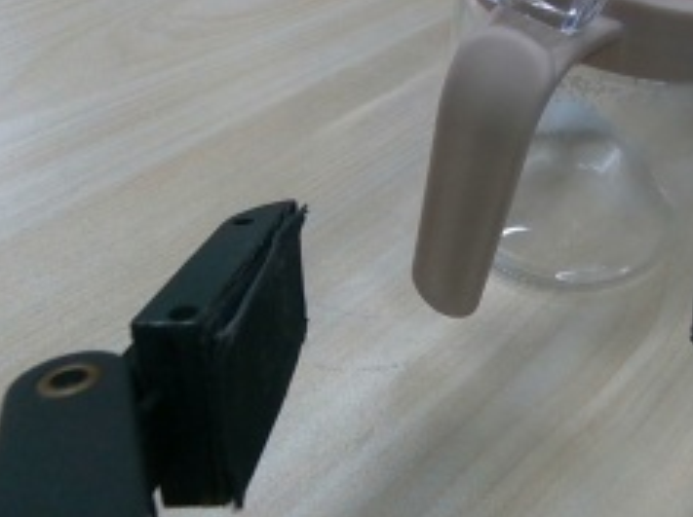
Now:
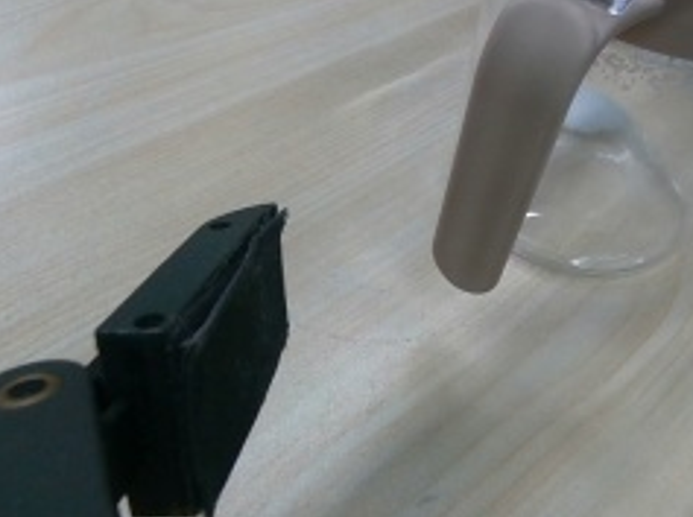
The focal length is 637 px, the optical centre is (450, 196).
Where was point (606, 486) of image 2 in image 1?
[598, 502]
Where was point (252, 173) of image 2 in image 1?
[235, 204]
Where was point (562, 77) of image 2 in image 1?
[524, 109]
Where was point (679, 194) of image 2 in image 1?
[658, 205]
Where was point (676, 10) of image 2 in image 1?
[637, 33]
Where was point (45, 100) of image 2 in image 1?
[25, 142]
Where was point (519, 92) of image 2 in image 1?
[482, 125]
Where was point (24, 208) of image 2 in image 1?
[8, 254]
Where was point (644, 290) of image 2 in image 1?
[630, 300]
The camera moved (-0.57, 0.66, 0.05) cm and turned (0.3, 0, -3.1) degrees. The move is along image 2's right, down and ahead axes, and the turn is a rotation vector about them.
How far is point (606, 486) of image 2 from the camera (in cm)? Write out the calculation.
In image 1: (598, 502)
Lens distortion: small
Without the rotation = (598, 502) rotated by (-0.3, 0, 3.1) degrees = (581, 514)
Parallax in y = 514 - 486 = 28 px
Pixels from centre = 514 - 196 = 318 px
Depth = (focal length * move down - pixels from centre * move ahead) / parallax = (637 * 0.66 - 318 * 0.05) / 28 = (420.42 - 15.9) / 28 = 404.52 / 28 = 14.4 cm
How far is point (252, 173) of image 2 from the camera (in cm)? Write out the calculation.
In image 1: (235, 204)
Lens distortion: small
Without the rotation = (235, 204) rotated by (-0.3, 0, 3.1) degrees = (235, 196)
Parallax in y = 196 - 173 = 23 px
Pixels from centre = 196 - 196 = 0 px
Depth = (focal length * move down - pixels from centre * move ahead) / parallax = (637 * 0.66 - 0 * 0.05) / 23 = (420.42 - 0) / 23 = 420.42 / 23 = 18.3 cm
